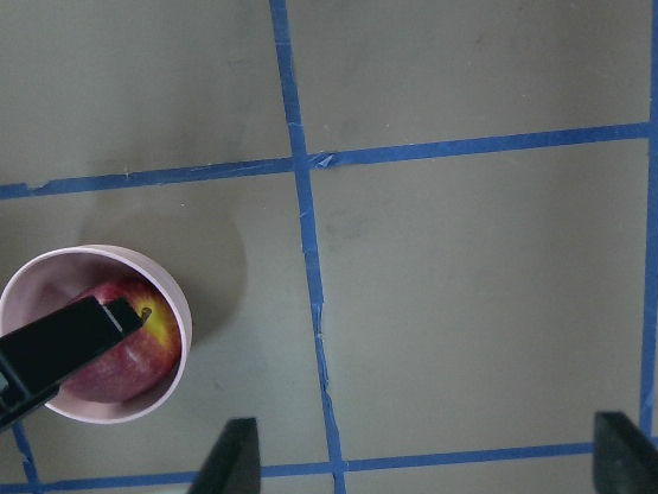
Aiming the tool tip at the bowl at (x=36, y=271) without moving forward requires 231 mm left and 12 mm up.
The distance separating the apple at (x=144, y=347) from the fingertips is 233 mm.
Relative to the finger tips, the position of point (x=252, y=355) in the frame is higher.
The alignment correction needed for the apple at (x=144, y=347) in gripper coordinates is 157 mm left and 31 mm down.
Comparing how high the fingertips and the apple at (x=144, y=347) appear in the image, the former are lower.
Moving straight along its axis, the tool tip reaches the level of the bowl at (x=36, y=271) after 184 mm.
